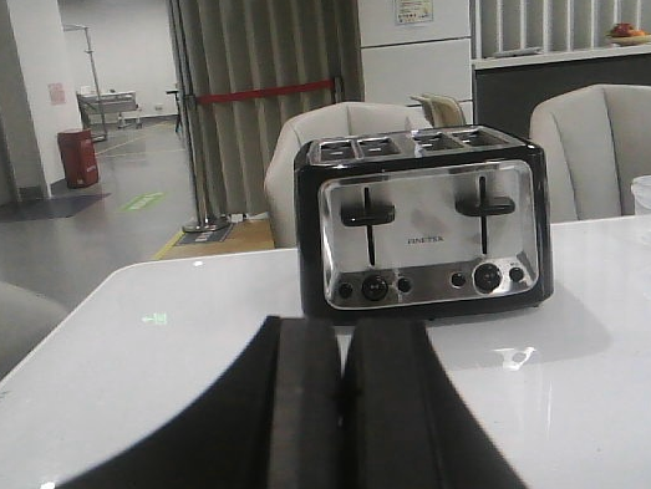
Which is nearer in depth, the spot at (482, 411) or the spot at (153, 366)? spot at (482, 411)
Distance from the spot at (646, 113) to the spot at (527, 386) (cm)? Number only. 107.3
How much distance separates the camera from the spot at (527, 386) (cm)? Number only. 48.7
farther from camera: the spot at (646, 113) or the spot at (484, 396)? spot at (646, 113)
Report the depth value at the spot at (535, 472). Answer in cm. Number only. 39.3
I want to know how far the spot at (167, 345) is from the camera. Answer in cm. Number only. 63.7
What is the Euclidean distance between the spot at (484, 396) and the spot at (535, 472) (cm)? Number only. 9.1
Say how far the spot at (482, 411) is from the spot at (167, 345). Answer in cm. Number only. 33.1
